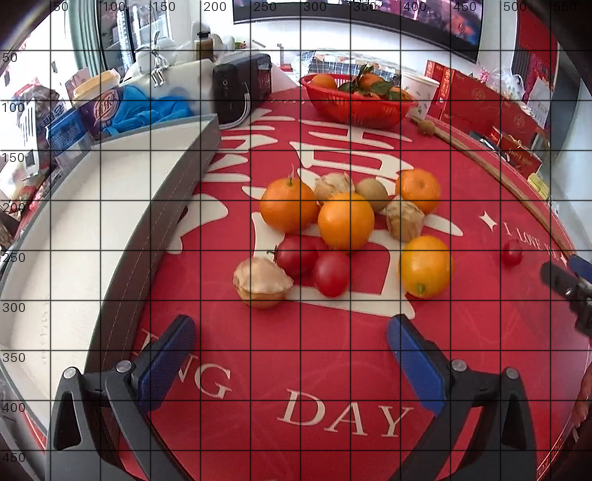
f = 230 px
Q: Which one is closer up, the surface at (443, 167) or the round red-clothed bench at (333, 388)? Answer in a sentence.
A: It looks like the round red-clothed bench at (333, 388) is nearer.
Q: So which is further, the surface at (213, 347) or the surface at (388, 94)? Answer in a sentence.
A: The surface at (388, 94) is the more distant one.
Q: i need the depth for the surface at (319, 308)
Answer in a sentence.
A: It's 11.9 centimetres away.
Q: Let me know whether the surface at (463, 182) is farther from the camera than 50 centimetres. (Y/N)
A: N
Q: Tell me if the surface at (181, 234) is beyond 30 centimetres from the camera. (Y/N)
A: N
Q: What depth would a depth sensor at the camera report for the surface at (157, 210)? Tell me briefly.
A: 12.4 centimetres.
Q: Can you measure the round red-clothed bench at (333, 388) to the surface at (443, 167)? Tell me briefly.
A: Straight line: 26.1 centimetres.
